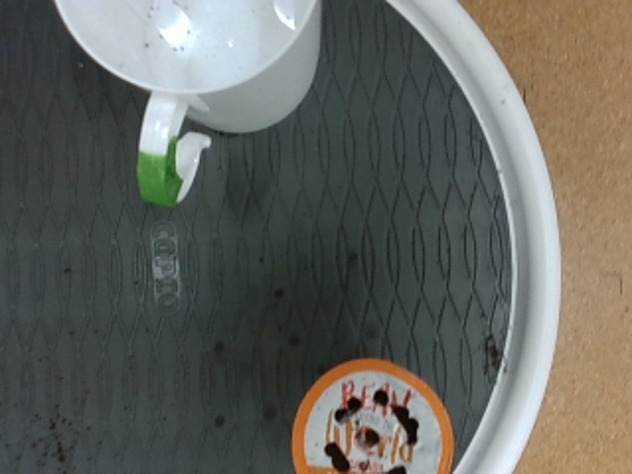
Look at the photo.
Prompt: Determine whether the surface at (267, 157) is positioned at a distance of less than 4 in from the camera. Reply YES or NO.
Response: NO.

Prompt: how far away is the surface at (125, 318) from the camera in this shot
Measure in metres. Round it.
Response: 0.24 m.

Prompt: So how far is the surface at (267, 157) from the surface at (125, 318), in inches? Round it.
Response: 3 in.

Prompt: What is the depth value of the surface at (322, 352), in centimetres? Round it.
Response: 24 cm.

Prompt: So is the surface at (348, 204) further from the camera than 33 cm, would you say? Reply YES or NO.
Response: NO.

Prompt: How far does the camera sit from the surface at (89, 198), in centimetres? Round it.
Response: 24 cm.

